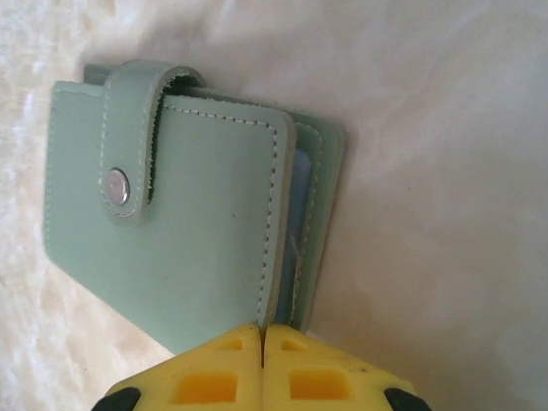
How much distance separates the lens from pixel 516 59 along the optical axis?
2.43 inches

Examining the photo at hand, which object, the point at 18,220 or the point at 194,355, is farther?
the point at 18,220

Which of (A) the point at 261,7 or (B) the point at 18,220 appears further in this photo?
(B) the point at 18,220

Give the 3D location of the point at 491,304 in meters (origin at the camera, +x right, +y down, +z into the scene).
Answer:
(0.039, 0.018, 0.071)

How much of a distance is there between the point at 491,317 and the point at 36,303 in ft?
0.76

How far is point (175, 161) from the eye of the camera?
9.3cm

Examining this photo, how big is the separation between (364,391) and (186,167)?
60mm

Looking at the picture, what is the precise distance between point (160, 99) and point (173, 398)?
0.07 meters

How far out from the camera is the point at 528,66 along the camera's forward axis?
61mm

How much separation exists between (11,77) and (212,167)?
16.1 cm

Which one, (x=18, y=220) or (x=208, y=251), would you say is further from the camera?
(x=18, y=220)

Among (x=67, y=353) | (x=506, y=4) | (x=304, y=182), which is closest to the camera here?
(x=506, y=4)

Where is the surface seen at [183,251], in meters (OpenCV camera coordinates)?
(-0.023, 0.012, 0.098)

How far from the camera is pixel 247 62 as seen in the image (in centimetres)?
9.4

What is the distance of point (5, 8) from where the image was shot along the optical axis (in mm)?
175

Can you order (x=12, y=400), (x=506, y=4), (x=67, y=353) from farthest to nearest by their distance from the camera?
(x=12, y=400) > (x=67, y=353) > (x=506, y=4)

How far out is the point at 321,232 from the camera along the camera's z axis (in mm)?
87

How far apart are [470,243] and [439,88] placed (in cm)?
2.9

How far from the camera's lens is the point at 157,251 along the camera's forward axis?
0.10 meters

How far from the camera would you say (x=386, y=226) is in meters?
0.08

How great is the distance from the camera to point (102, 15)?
12.8 cm

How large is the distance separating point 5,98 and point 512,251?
229mm

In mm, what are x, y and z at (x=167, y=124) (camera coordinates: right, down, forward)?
(-26, -20, 93)
